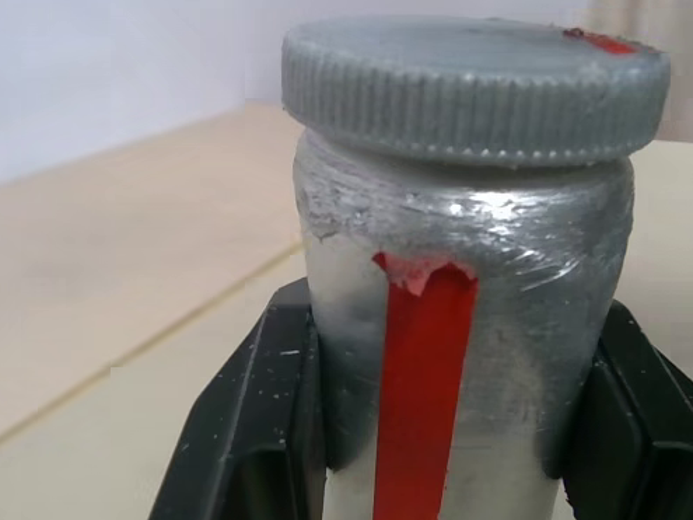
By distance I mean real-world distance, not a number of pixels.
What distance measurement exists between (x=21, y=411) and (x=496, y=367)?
0.866 ft

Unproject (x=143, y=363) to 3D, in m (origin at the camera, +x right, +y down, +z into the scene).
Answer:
(-0.103, 0.053, 0.286)

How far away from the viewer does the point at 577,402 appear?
0.07 metres

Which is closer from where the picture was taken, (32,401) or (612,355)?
(612,355)

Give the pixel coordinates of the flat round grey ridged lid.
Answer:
[476, 80]

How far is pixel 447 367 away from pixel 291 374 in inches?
0.73

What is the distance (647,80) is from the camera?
55 millimetres

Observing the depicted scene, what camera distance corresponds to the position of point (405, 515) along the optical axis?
7.3cm

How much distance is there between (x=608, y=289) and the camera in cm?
6.4

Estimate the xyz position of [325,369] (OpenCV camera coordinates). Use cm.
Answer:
(-0.3, 1.5, 7.4)

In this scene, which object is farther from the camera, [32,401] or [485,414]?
[32,401]

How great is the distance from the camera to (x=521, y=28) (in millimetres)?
76

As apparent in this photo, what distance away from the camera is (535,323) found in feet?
0.20

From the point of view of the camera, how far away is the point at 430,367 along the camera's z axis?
0.200 ft

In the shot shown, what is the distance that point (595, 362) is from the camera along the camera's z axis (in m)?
0.07

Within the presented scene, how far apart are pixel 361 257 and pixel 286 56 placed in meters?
0.03
